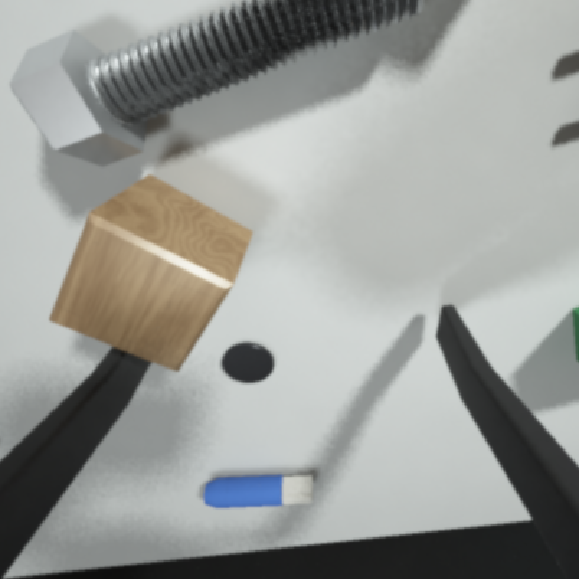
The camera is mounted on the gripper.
<question>What's the spatial distance between the bolt @ (208, 52) and the plug @ (258, 491), in centimetres? No need to be exact. Spell it out.</question>
<answer>nineteen centimetres</answer>
<question>Are the camera and the coin @ (248, 362) separated by more than 9.8 centimetres? Reply YES or NO.</question>
<answer>YES</answer>
<question>Compute the norm of the vector from the block @ (150, 272) to the coin @ (248, 362). [centimetres] No need to be exact. Spell it out.</question>
<answer>seven centimetres</answer>
<question>Tell me which of the bolt @ (208, 52) and the plug @ (258, 491) sits nearer to the lens.</question>
<answer>the bolt</answer>
<question>Check whether pixel (3, 310) lies at a greater depth than the block @ (150, 272). Reply YES or NO.</question>
<answer>YES</answer>
<question>What's the range from the camera to pixel (340, 370), in centimetres? No need to be exact. Spell it out.</question>
<answer>fifteen centimetres</answer>
<question>What depth would a depth sensor at the camera report for pixel (123, 131), in centimetres? No need to be exact. Spell it out.</question>
<answer>nine centimetres</answer>
<question>Please report the distance between the lens and pixel (313, 553). [centimetres] No need to be exact. Spell it out.</question>
<answer>forty-five centimetres</answer>
